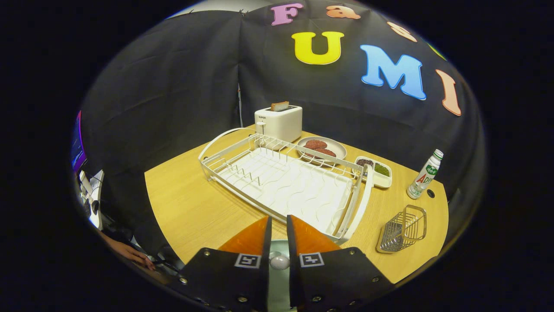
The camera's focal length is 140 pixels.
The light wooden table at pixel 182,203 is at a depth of 306 millimeters.
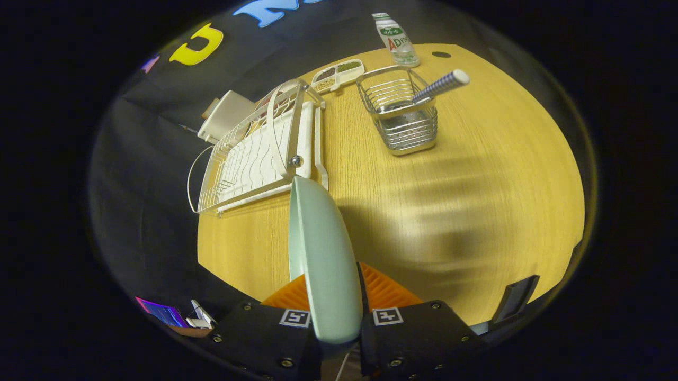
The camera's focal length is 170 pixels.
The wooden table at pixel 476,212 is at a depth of 155 millimeters.
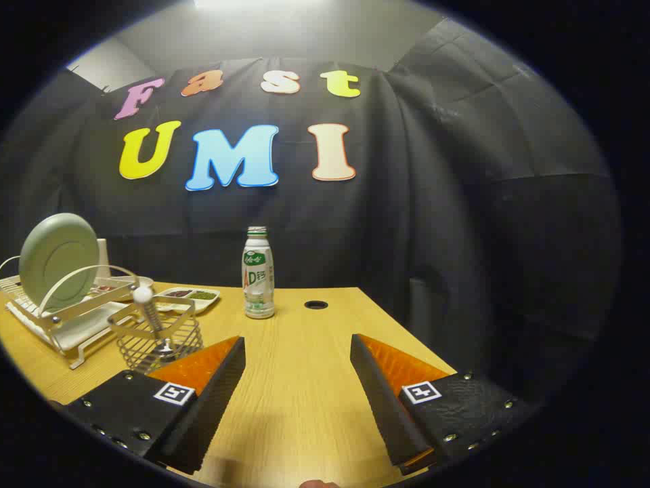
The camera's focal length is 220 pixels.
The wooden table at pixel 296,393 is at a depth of 177 millimeters.
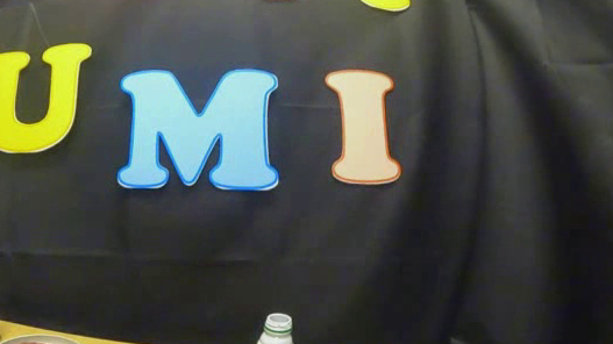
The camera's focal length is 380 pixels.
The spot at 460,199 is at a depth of 874 millimeters.
